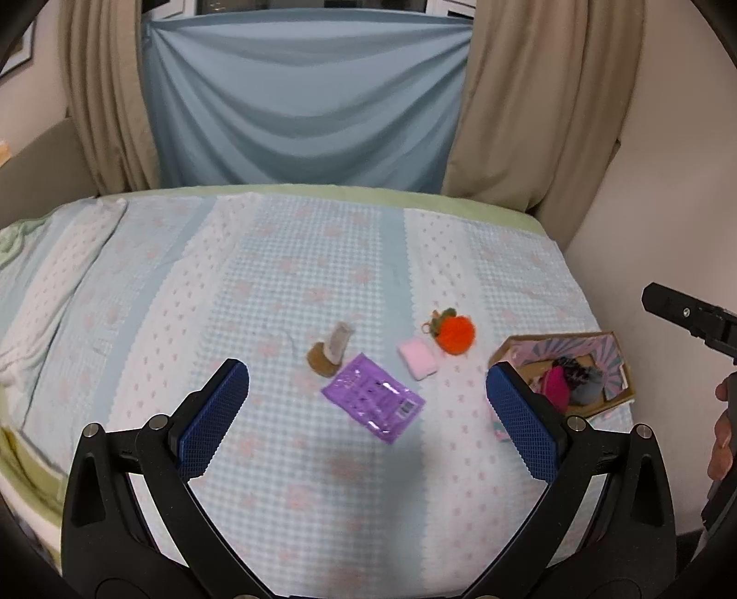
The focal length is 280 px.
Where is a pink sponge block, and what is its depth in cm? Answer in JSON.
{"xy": [417, 362], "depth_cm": 53.3}
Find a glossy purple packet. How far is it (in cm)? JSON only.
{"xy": [372, 403], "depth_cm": 47.2}
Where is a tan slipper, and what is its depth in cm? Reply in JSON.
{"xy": [330, 353], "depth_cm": 49.7}
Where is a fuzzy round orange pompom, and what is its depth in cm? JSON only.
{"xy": [455, 337], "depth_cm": 55.1}
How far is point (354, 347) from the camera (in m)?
0.551
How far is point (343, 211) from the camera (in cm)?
87.9
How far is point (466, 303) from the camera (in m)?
0.671
